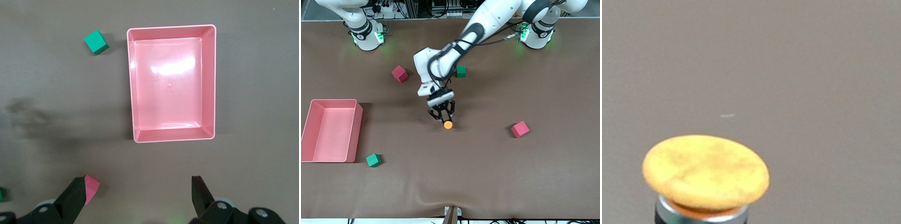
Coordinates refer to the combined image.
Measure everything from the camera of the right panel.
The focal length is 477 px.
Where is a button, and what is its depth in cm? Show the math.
Position in the image: (706, 173)
Endpoints: (642, 174), (769, 174)
Size in the image = 769 - 642 = 127 px
True size ≈ 3.7 cm
Depth = focal length * true size / size in the image = 477 * 3.7 / 127 = 13.9 cm
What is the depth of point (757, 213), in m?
0.270
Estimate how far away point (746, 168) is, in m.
0.141
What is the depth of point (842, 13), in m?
0.396
